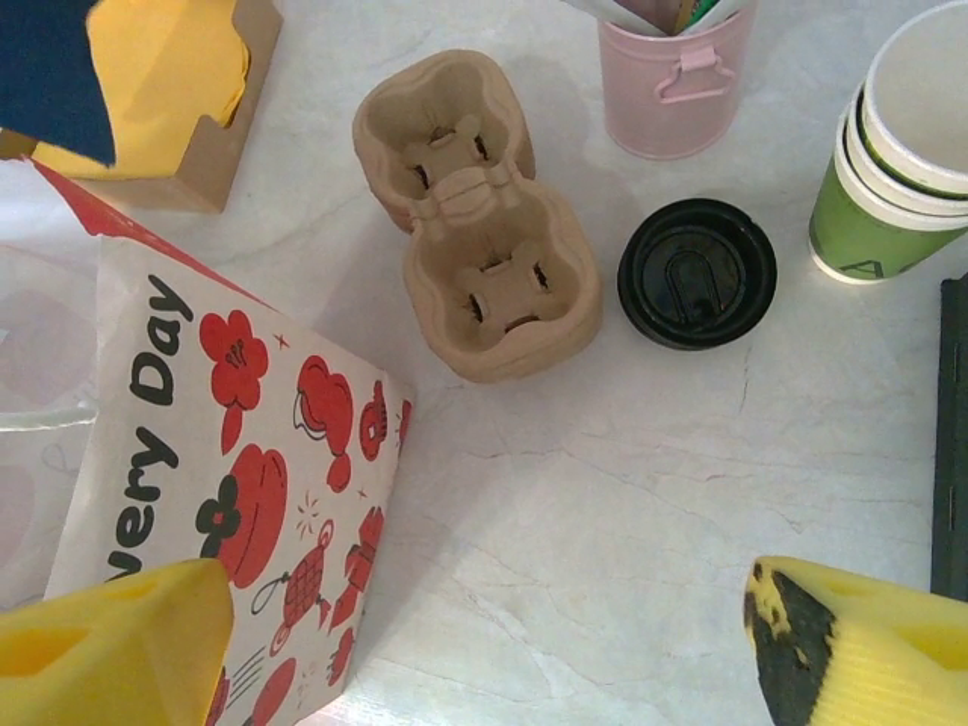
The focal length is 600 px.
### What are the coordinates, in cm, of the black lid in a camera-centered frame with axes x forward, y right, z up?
(37.1, 13.8, 5.9)

